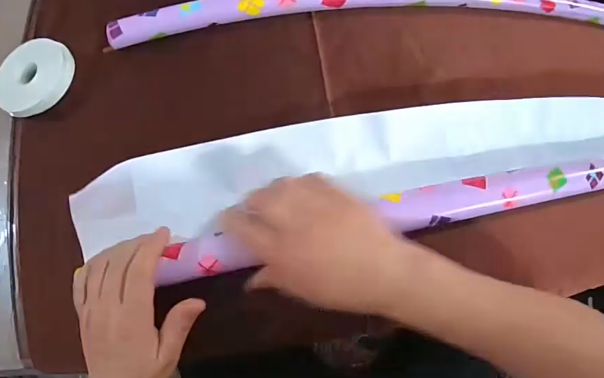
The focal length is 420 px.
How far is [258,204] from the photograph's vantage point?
1.011 feet

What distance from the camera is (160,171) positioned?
1.112 feet

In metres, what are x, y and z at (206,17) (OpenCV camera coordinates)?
(-0.087, -0.165, 0.370)

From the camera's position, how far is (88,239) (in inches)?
12.86

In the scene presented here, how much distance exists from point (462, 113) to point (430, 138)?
4.4 cm

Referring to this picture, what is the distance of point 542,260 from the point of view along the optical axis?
35.5cm

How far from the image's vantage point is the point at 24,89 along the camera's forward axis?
1.119ft

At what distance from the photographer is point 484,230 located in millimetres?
346

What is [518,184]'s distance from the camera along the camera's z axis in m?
0.34

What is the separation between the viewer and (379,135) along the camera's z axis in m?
0.36

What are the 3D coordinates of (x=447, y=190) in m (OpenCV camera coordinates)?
(0.120, -0.002, 0.337)

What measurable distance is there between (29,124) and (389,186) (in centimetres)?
34.7

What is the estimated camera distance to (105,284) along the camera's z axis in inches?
10.86

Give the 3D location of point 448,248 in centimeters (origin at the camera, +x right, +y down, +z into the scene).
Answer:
(12.5, 4.8, 34.3)
